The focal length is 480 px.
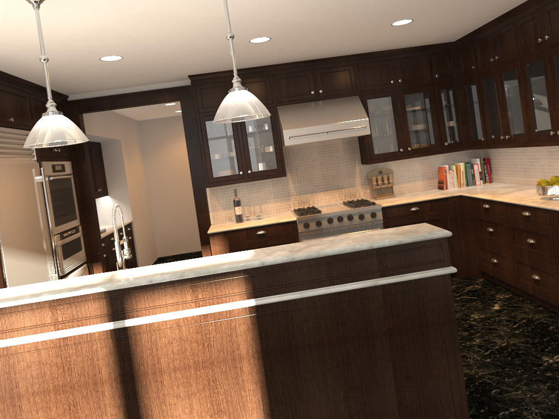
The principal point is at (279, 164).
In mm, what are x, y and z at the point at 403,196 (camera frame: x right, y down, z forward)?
(1448, 375, 5620)

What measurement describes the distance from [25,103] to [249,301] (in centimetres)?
323

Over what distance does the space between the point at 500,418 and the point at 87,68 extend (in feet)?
13.2

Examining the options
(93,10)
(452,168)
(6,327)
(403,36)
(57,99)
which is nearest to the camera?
(6,327)

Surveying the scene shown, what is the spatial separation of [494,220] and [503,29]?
1.80m

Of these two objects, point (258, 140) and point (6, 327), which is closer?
point (6, 327)

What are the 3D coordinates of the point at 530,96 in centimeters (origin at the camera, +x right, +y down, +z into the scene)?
(222, -60, 427)

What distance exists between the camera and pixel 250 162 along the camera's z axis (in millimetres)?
5350

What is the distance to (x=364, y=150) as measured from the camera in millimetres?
5522

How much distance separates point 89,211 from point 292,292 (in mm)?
3855

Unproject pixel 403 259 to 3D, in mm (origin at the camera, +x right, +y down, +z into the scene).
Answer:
(620, 479, 2417)

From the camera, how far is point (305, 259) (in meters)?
2.37

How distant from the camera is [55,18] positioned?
9.54 feet

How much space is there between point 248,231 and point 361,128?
1618 millimetres

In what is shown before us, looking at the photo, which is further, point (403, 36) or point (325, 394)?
point (403, 36)

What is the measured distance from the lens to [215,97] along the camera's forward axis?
17.5 feet

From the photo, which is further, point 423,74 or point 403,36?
point 423,74

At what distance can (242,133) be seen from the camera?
5.34 meters

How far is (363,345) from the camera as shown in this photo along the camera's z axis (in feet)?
7.89

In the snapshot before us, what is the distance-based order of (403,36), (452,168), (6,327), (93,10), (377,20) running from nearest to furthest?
(6,327) → (93,10) → (377,20) → (403,36) → (452,168)

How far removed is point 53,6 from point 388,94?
3731mm

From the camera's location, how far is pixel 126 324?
229cm

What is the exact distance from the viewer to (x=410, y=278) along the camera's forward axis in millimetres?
2393
